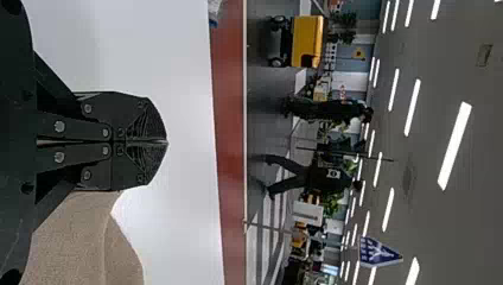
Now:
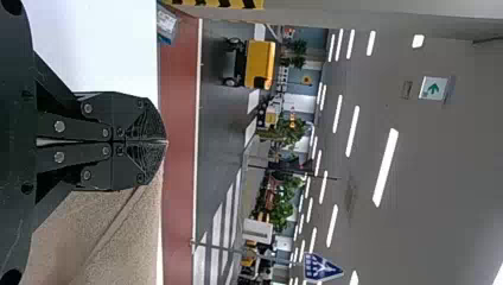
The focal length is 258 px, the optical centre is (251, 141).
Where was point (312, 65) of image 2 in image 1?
[363, 39]
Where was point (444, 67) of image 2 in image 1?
out of view
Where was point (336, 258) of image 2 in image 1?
[392, 243]
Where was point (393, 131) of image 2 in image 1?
[464, 104]
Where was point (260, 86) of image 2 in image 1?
[307, 64]
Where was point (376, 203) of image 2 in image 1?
[442, 186]
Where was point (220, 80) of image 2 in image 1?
[266, 60]
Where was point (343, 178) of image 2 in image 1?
[400, 159]
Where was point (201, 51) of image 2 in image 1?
[246, 32]
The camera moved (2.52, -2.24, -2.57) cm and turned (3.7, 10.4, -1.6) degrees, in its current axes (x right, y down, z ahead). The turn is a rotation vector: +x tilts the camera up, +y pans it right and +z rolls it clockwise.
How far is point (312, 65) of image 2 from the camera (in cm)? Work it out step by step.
In image 1: (363, 39)
Lens distortion: small
Corrected for the turn = (363, 39) rotated by (-3.7, -10.4, 1.6) degrees = (311, 65)
Disparity in x = 311 - 312 = -1 px, too small to triangulate
Estimated depth: about 1278.1 cm
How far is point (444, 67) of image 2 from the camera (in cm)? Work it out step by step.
In image 1: out of view, so can't triangulate
Estimated depth: about 277.2 cm
